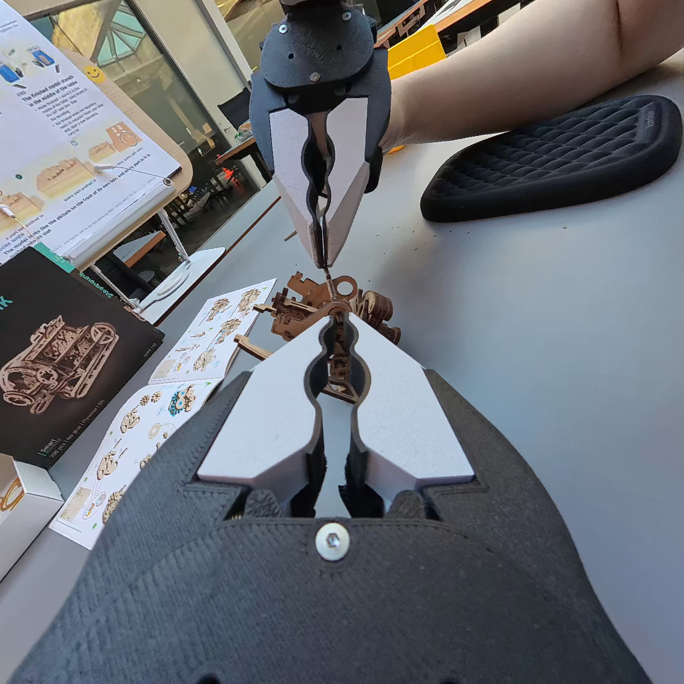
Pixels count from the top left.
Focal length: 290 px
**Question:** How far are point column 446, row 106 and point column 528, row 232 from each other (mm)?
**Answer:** 152 mm

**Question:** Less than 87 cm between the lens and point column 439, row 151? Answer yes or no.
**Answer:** Yes

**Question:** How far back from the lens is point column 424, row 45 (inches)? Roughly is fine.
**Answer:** 20 in

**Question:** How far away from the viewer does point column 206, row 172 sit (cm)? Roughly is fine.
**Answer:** 458 cm

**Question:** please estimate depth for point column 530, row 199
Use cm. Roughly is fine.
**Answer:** 23 cm

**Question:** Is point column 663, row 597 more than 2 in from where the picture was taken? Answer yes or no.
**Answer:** Yes

